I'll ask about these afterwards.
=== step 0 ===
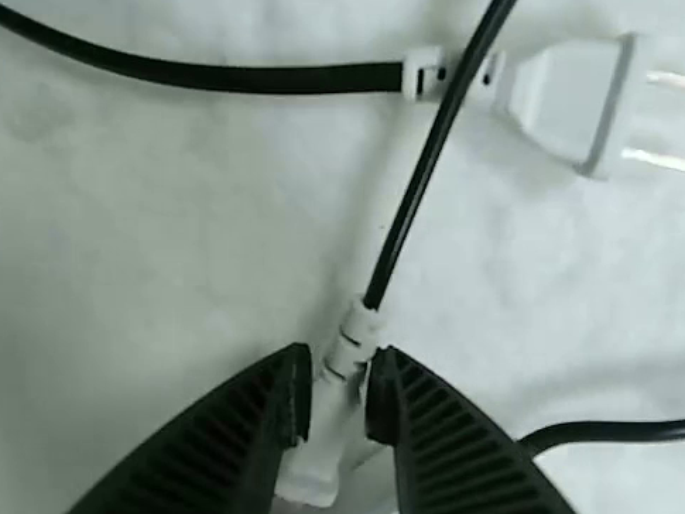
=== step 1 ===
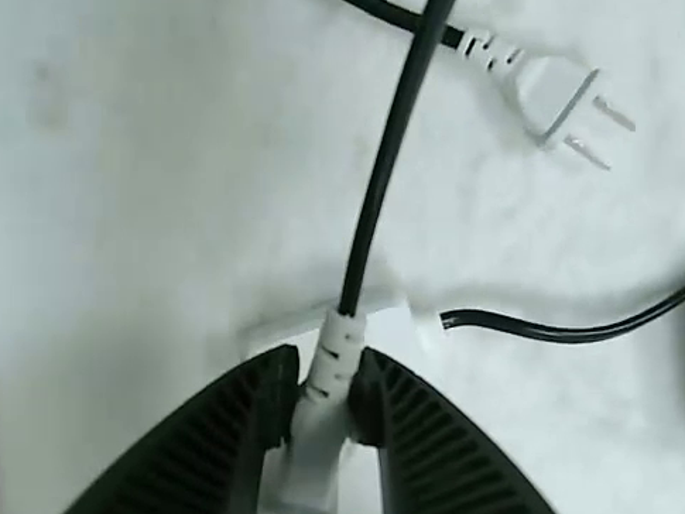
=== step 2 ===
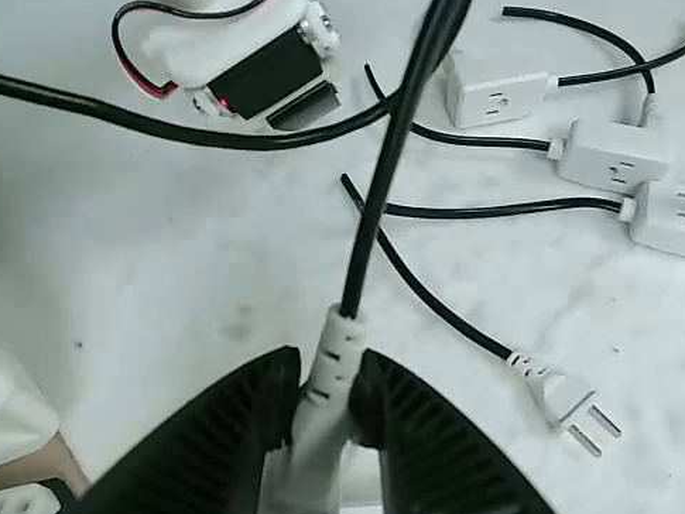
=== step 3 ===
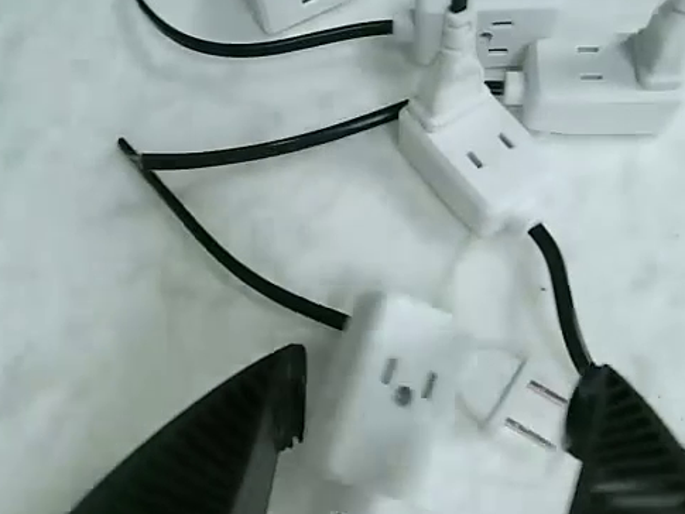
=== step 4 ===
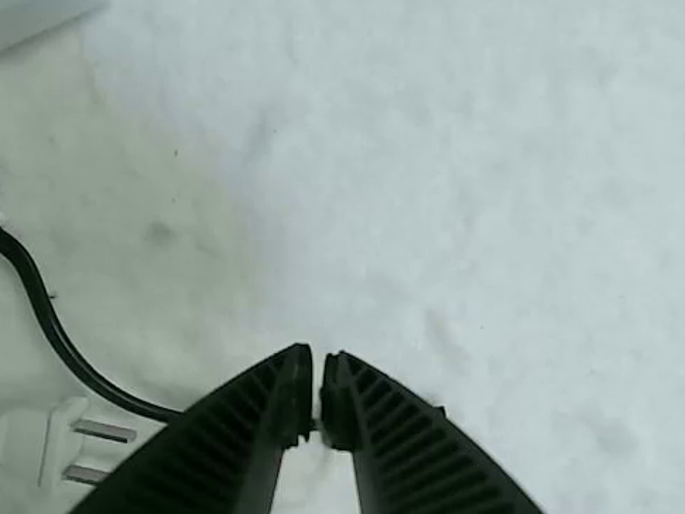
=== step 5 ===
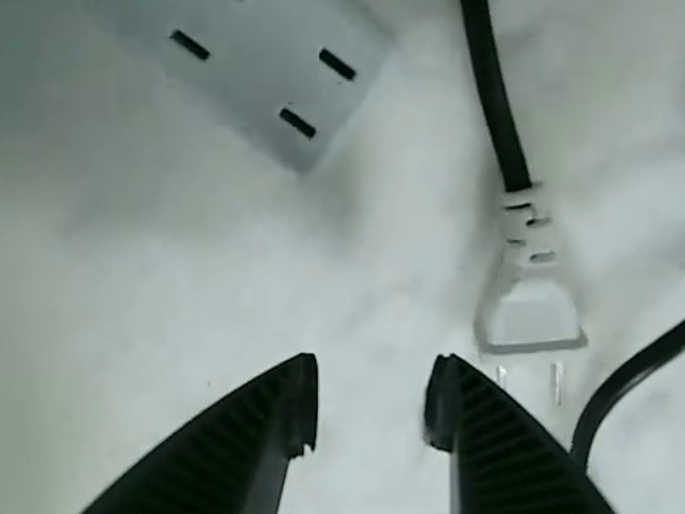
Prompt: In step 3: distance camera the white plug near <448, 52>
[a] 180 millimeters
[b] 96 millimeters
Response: a

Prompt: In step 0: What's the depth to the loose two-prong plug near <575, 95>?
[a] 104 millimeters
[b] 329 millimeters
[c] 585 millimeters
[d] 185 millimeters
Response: a

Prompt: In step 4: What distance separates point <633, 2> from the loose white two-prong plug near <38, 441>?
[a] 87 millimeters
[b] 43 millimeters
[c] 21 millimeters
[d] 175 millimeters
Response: d

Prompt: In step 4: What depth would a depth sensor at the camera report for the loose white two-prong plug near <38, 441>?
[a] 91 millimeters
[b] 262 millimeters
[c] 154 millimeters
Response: c

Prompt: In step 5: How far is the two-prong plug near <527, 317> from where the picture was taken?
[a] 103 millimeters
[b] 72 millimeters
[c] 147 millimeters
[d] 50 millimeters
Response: c

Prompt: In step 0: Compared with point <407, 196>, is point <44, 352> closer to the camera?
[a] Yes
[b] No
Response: b

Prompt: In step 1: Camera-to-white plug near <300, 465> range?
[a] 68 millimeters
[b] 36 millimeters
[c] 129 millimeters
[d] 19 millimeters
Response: c

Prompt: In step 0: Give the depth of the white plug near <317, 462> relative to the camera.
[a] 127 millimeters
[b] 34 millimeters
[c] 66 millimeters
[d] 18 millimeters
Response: a

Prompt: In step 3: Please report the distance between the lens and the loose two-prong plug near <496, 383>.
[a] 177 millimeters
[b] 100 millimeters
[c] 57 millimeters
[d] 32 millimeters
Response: a

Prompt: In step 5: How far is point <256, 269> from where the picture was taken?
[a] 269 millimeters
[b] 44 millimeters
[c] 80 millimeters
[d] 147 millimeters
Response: d

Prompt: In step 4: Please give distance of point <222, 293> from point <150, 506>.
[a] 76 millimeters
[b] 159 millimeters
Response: a

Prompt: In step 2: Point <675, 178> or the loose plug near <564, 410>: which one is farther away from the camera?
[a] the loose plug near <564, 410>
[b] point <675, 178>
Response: b

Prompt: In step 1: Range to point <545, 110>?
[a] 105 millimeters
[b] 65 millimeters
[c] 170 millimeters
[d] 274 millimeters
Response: c

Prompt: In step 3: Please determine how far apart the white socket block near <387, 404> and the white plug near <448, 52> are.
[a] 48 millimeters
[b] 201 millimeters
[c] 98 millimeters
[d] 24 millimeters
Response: c

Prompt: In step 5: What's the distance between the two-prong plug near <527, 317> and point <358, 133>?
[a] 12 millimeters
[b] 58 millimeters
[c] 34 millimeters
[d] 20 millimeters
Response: b

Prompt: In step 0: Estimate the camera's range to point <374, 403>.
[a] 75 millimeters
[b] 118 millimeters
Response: b

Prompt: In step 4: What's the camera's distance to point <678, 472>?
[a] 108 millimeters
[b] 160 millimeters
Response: b

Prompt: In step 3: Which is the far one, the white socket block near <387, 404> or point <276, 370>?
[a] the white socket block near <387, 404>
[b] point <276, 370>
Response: a

